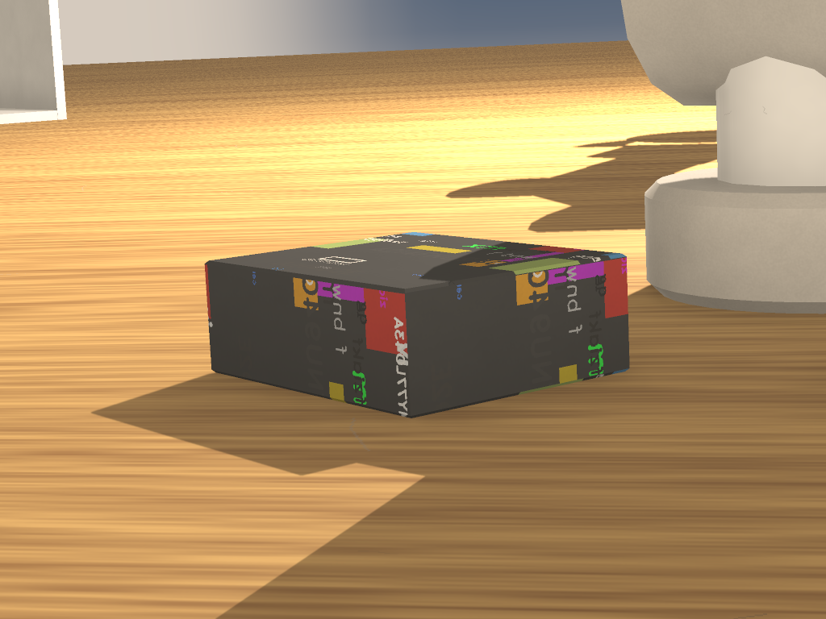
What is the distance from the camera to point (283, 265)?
0.451 meters

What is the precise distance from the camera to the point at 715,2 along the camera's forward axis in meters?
0.532

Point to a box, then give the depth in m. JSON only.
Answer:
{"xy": [419, 320], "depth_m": 0.405}

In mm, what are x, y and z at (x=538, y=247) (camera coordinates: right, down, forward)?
(32, -16, 462)

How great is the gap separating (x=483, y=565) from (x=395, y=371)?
11.6cm

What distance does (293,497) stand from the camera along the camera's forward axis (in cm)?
34.4

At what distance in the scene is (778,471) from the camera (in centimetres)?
34.6

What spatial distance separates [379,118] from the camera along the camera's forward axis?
1.641 metres

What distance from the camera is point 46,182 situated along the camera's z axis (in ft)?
3.632

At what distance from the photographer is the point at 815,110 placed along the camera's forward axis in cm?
52.7

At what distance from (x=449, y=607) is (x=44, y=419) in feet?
0.578

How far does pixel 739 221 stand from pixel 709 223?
10mm

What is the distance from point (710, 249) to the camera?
0.528 m

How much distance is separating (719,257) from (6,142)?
112.3 centimetres

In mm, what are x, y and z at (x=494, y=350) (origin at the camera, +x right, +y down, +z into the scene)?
(19, 10, 420)

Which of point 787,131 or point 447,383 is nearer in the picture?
point 447,383

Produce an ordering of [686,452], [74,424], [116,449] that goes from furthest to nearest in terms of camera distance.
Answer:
[74,424]
[116,449]
[686,452]

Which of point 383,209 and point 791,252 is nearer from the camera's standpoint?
point 791,252
